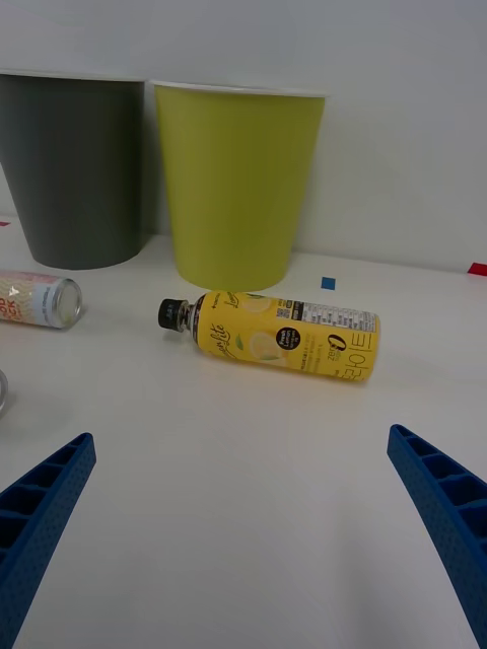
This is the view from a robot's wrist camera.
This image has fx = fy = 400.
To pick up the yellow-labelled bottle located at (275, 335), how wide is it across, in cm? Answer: Approximately 6.1 cm
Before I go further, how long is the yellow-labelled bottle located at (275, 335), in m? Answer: Approximately 0.203 m
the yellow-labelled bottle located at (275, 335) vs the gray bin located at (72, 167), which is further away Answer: The gray bin
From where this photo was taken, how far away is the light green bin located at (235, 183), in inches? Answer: Approximately 16.9 in
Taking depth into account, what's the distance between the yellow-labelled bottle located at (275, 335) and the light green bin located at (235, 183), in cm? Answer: Approximately 18.3 cm
